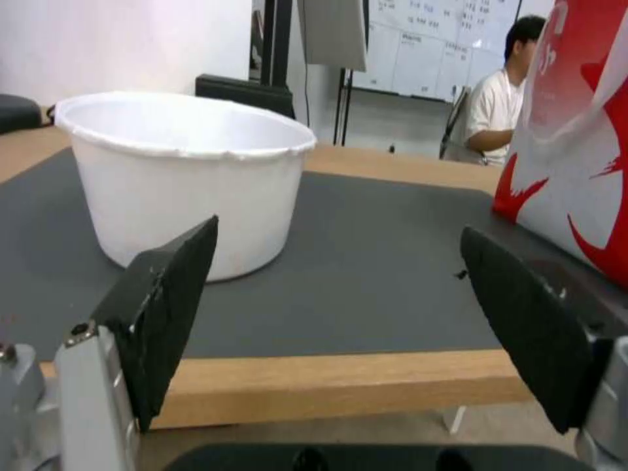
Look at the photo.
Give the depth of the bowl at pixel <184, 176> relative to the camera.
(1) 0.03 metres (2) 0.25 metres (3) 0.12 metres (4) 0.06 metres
2
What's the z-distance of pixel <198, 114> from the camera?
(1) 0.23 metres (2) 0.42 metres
2
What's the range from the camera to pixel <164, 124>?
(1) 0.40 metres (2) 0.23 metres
1
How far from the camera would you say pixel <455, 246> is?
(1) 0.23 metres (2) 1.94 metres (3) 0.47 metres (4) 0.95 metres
3
